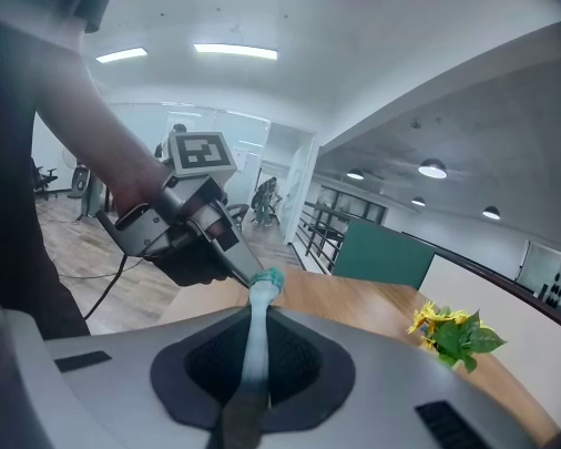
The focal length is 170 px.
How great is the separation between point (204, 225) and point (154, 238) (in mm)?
49

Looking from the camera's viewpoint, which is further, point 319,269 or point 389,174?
point 389,174

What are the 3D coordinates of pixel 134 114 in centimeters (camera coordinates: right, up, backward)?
(-283.6, 220.6, -222.6)

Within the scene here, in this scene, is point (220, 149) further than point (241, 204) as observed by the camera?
No

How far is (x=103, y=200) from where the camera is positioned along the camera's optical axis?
202.2 cm

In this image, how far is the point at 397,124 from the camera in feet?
8.542

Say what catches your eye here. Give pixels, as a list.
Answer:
- pouch [261, 295]

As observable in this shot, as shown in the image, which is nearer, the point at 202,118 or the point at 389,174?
the point at 202,118

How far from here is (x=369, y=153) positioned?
13.501ft

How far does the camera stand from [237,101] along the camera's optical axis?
8.474 feet

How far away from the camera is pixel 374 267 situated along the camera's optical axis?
3.358 ft

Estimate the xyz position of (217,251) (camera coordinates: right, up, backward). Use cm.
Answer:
(-5.9, -2.6, -15.0)

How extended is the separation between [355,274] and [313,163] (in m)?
2.572

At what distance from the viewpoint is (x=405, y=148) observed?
3.259 m

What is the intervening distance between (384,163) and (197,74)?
5.011 metres

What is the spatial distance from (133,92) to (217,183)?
4321mm

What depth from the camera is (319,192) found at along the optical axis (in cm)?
528.8

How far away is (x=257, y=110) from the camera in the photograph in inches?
106.67
